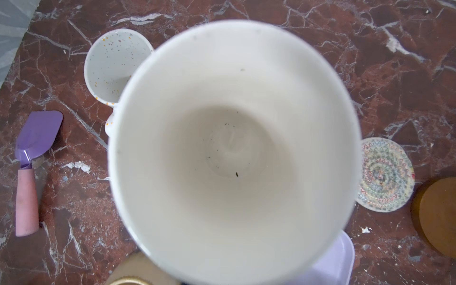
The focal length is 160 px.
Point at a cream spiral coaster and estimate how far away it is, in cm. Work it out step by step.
Position in the image: (385, 175)
Edges: (383, 212), (390, 140)
Span in pixels = sqrt((390 - 383)^2 + (212 - 140)^2) = 72 px
True span ≈ 10.6 cm
Distance = focal length * true span / span in pixels = 160 * 10.6 / 72 = 23.6 cm
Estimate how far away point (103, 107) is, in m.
0.298
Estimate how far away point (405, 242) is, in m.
0.245
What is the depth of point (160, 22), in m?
0.308
